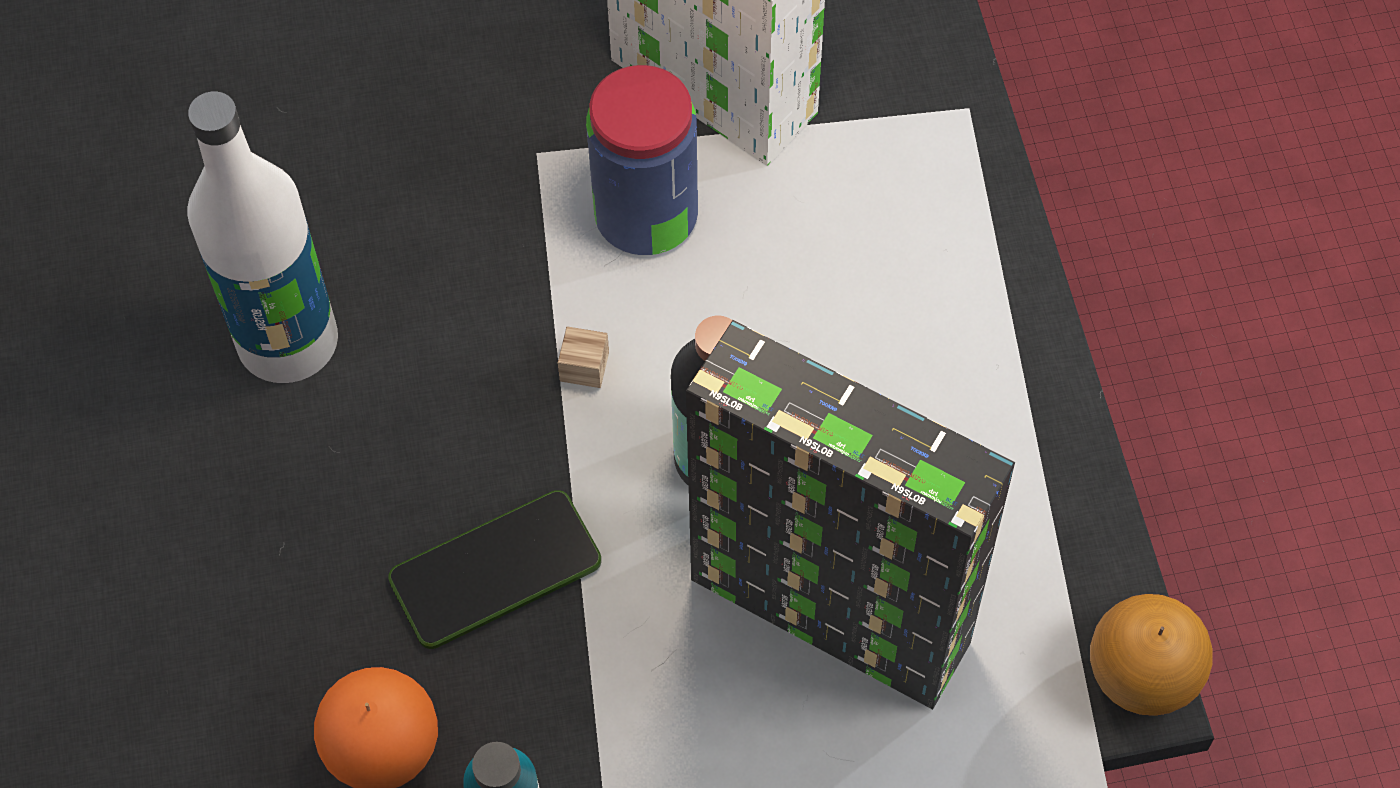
the jar seen at (643, 159) depth: 1.73 metres
relative depth the phone seen at (494, 569) wrt the box seen at (839, 512): 0.23 metres
front-most of the bottle seen at (258, 251), pixel (1265, 25): the bottle seen at (258, 251)
depth difference (pixel (1217, 683) farther than pixel (647, 226)): 0.72 metres
pixel (139, 431) vs pixel (1181, 586) closest: pixel (139, 431)
sensor-to-pixel (1139, 649) distance: 1.62 metres
pixel (1153, 690) distance from lens: 1.62 metres
